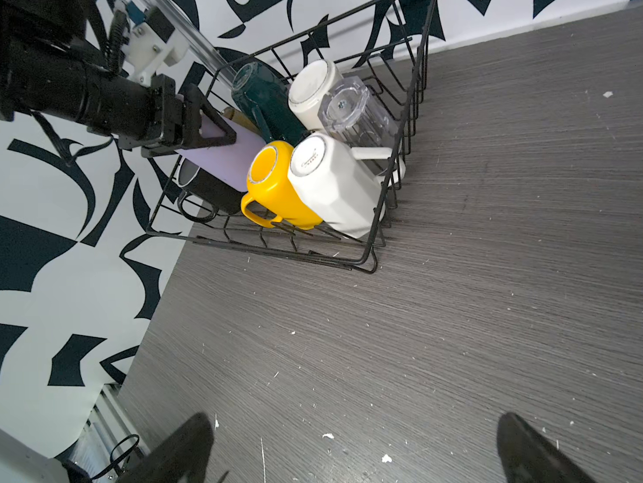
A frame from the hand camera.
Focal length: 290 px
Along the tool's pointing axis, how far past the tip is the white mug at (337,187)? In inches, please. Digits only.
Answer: 9.1
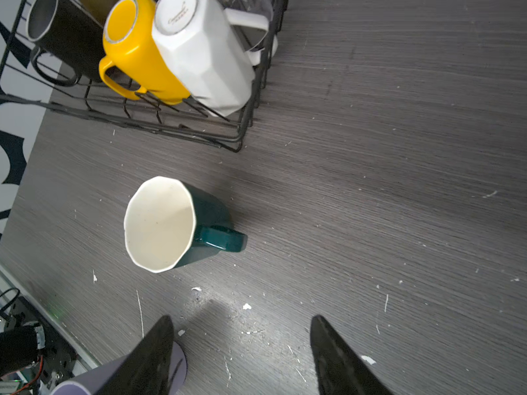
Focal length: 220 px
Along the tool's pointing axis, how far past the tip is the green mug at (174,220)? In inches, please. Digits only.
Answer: 6.6
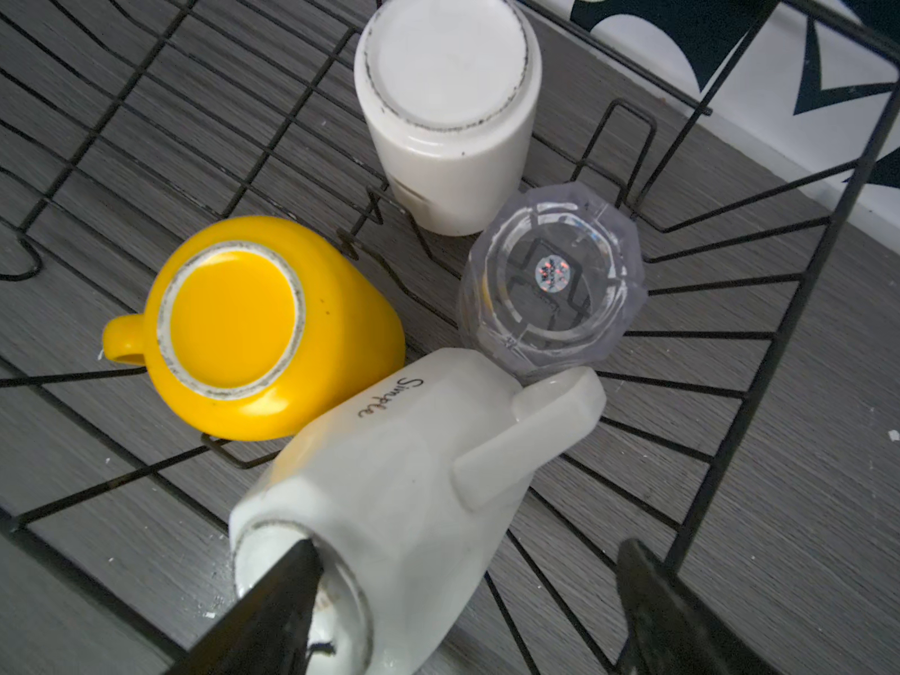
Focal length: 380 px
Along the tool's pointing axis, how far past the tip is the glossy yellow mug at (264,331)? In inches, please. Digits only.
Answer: 1.9
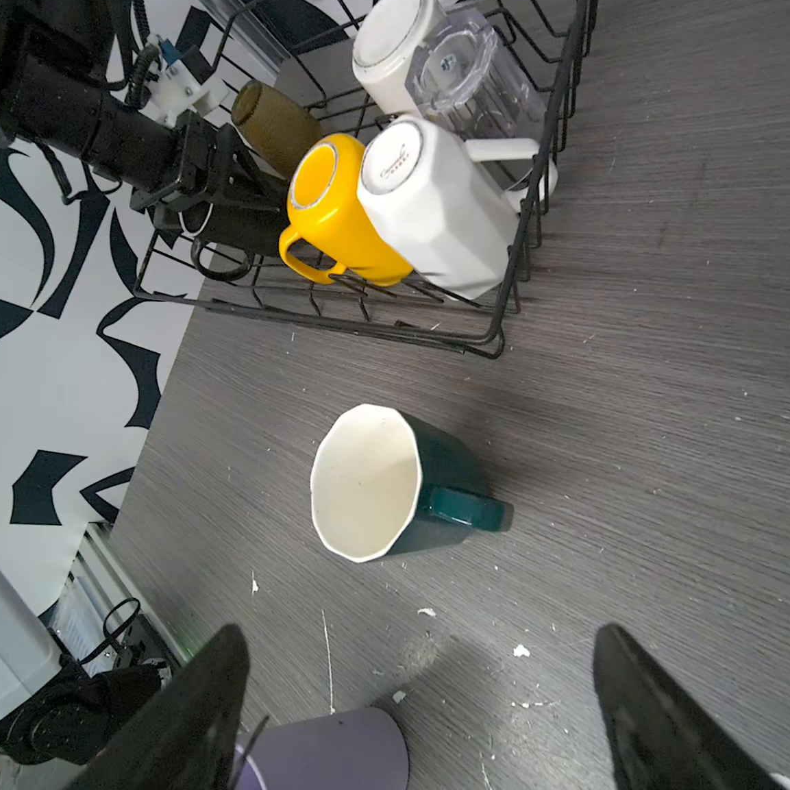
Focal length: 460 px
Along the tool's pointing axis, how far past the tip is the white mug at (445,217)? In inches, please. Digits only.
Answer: 8.8
